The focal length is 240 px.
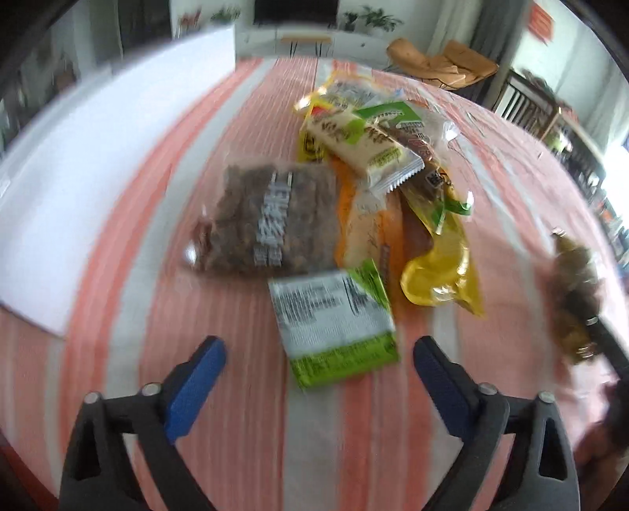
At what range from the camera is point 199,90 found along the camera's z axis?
238mm

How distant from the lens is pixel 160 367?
0.109 m

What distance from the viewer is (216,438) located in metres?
0.097

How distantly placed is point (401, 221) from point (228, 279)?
0.386ft

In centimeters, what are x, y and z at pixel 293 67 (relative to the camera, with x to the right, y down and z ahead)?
(-4.8, -38.9, 34.2)

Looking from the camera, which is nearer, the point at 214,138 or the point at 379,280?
the point at 379,280

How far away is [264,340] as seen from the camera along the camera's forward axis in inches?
4.93

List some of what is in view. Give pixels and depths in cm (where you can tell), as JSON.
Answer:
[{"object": "long white box", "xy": [98, 177]}, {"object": "brown nut bag", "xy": [267, 219], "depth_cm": 13.6}]

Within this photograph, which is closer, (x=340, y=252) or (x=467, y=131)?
(x=340, y=252)

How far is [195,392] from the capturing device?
0.078m

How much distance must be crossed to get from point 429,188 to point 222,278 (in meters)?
0.147

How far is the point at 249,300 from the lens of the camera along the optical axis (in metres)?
0.135

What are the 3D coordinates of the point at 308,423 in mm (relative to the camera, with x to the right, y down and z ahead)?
(-5, 79, 107)

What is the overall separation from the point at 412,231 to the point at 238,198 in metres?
0.119

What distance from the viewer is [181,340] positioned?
0.390 ft

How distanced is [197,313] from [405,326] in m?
0.123

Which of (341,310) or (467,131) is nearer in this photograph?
(341,310)

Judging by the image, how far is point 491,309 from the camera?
14.7cm
